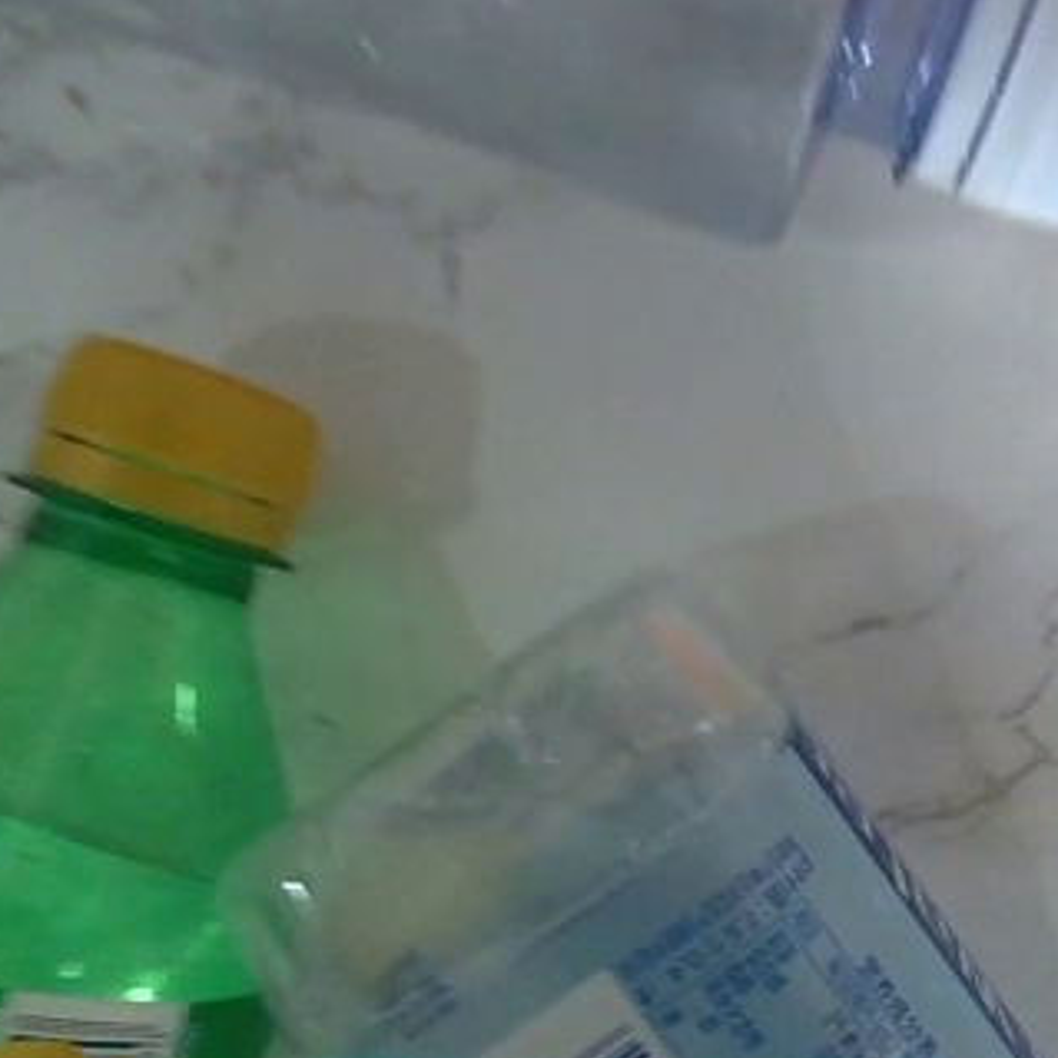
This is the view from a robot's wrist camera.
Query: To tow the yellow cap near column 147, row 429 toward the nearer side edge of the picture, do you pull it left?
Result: Yes
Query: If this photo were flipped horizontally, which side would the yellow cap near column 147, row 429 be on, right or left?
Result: Right
